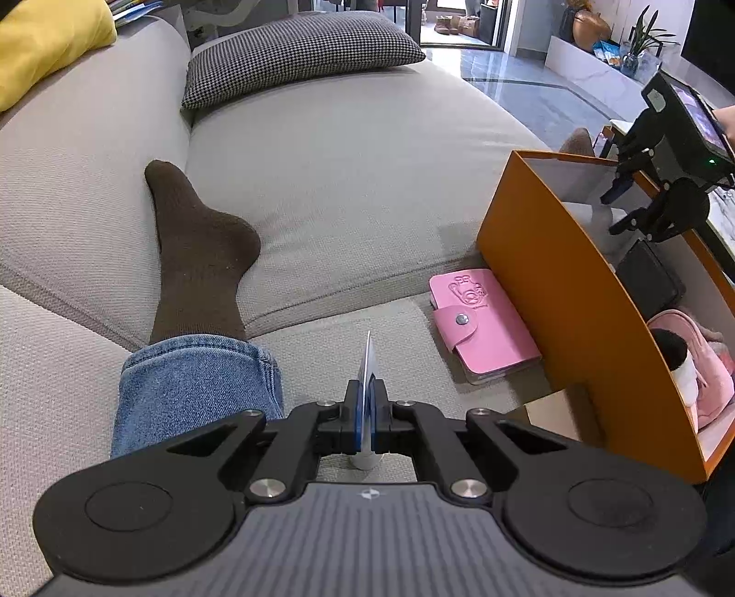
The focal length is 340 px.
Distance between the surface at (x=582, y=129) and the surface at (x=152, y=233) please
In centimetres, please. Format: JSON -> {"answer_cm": 67.2}
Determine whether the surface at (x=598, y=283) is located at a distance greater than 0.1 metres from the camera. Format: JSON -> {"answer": true}
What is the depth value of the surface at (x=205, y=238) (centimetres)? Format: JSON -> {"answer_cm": 31.4}
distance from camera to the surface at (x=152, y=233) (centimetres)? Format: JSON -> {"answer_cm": 32.0}
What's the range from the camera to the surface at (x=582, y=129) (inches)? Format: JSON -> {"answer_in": 18.1}
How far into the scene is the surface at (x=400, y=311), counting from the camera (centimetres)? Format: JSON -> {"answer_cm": 30.9}
